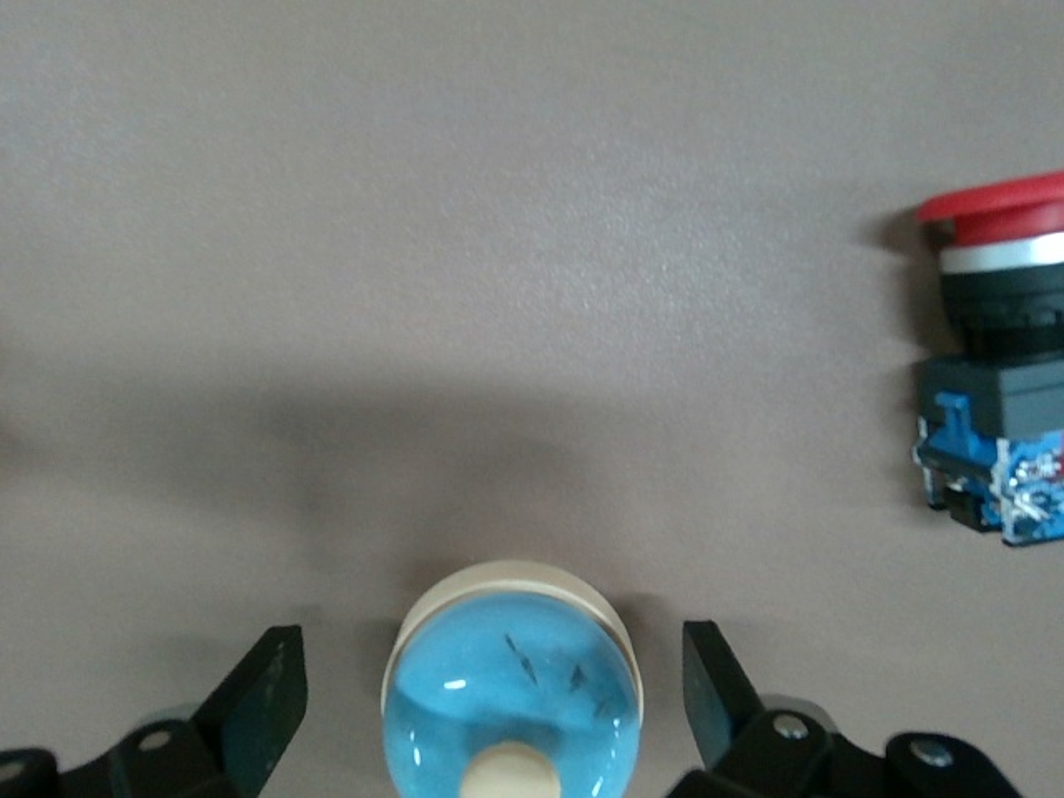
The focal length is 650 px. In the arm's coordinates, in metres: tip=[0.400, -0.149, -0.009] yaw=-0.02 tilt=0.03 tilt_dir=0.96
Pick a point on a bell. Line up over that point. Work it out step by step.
Bell: at (512, 689)
Where the gripper would land: (492, 635)
Offset right in the picture ≈ 0.006 m
Offset up in the picture ≈ 0.004 m
Picture right, in the arm's axes = (cos(yaw), sin(yaw)) = (cos(-0.02), sin(-0.02)) = (1.000, -0.020)
Picture up, in the arm's axes = (-sin(yaw), cos(yaw)) = (0.020, 1.000)
Move = offset right · picture right + offset up · picture up = 0.006 · (1.000, -0.020) + 0.004 · (0.020, 1.000) = (0.006, 0.004) m
New position = tip + move = (0.400, -0.149) + (0.006, 0.004) = (0.406, -0.145) m
Length of the move = √(0.006² + 0.004²) = 0.007 m
Already lined up (within 0.02 m)? 0.007 < 0.02, so yes
